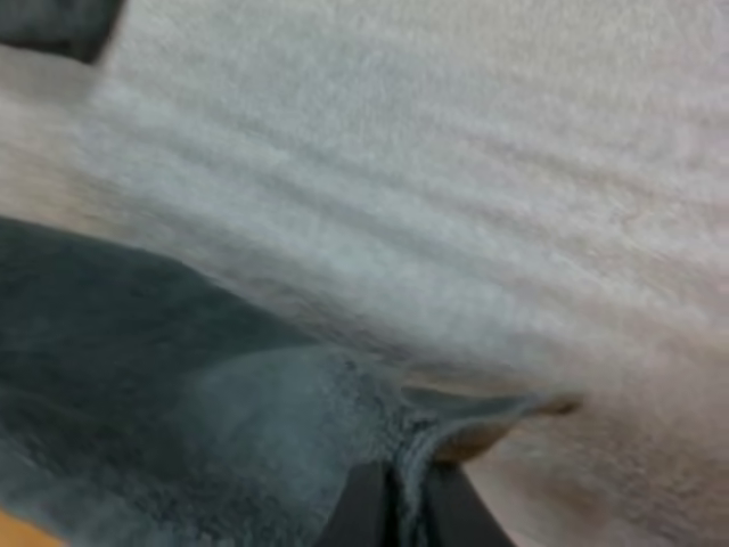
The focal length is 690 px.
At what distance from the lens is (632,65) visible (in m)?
0.391

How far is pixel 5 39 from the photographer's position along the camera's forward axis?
1.643ft

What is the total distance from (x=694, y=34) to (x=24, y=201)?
1.498ft

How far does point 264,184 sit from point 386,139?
3.36 inches

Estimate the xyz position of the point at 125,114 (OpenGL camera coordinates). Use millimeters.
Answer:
(-173, 119, -488)

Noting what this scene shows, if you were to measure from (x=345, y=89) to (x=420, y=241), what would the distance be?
4.35 inches

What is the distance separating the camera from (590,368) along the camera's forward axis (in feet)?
1.251

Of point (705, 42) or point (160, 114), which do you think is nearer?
point (705, 42)

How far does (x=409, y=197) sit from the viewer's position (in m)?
0.421

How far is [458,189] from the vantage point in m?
0.412

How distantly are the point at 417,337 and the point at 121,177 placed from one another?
23.9 cm

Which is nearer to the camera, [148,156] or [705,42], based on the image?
[705,42]

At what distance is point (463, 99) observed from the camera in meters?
0.417

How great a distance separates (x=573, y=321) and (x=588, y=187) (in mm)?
76

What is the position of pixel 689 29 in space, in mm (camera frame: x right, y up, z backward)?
(174, 141, -385)

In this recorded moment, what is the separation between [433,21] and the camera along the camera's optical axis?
1.406 feet

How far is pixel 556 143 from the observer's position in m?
0.398

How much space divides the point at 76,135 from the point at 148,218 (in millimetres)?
89

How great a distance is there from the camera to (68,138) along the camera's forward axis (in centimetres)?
50.3

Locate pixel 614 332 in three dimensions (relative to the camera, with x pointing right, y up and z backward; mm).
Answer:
(131, -26, -380)
